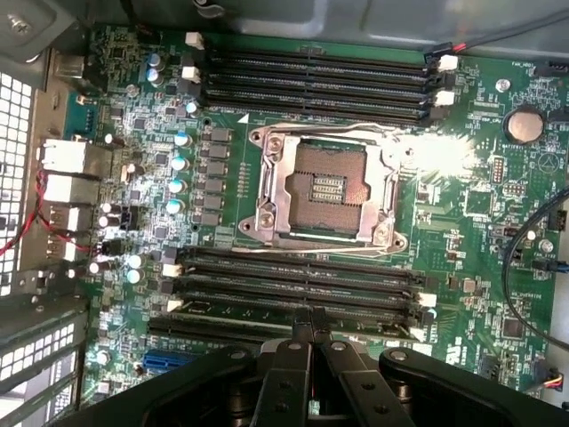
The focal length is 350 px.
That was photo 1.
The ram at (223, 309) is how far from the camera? about 0.205 meters
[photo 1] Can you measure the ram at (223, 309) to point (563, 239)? about 0.207 meters
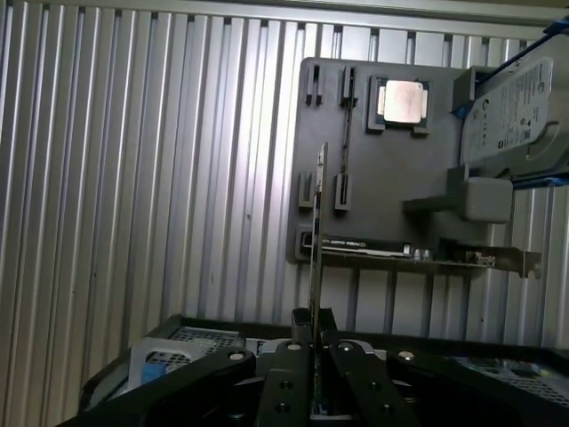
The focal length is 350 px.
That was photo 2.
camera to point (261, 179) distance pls about 0.373 meters
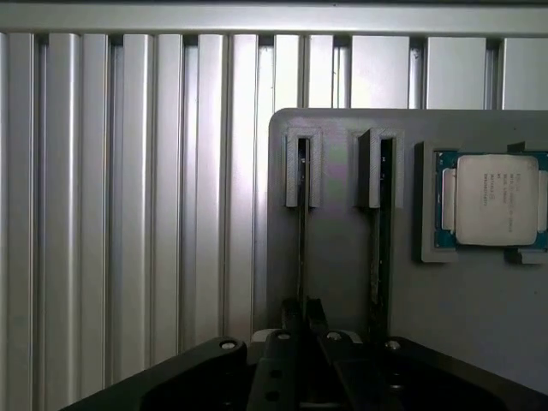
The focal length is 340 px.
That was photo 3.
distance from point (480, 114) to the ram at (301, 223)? about 0.104 meters
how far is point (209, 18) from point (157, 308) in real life about 0.157 meters
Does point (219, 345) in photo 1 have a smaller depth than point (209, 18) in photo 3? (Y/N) N
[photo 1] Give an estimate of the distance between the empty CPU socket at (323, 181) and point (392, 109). about 0.060 meters
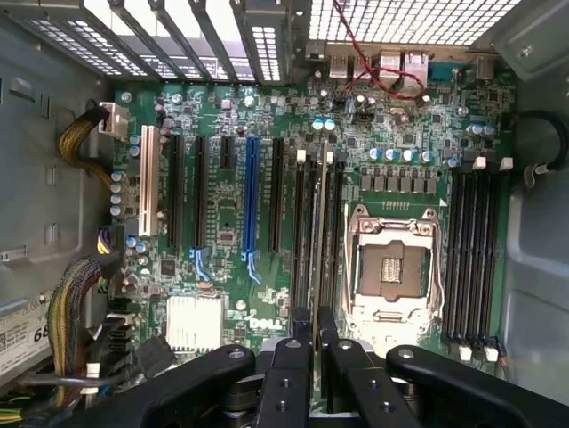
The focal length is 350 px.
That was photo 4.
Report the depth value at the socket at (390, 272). about 0.281 meters
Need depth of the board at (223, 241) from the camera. about 0.286 meters
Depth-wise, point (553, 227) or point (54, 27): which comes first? point (54, 27)
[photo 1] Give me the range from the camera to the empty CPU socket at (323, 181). about 0.214 meters
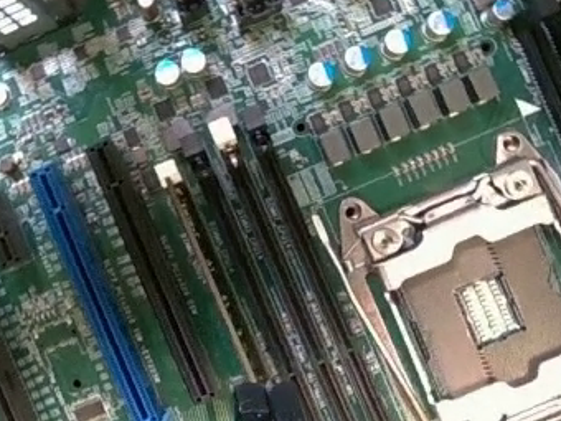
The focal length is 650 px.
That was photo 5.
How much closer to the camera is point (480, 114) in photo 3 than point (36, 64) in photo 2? 0.213 meters
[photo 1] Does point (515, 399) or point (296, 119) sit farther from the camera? point (296, 119)
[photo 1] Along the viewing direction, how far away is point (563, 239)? about 0.207 meters
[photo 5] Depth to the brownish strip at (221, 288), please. about 0.212 meters
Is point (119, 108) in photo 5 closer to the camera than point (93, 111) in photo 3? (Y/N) N
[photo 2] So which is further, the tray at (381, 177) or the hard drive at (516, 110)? the tray
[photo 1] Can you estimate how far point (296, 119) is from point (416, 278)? about 0.118 meters
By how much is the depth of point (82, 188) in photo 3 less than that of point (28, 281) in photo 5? 0.030 meters
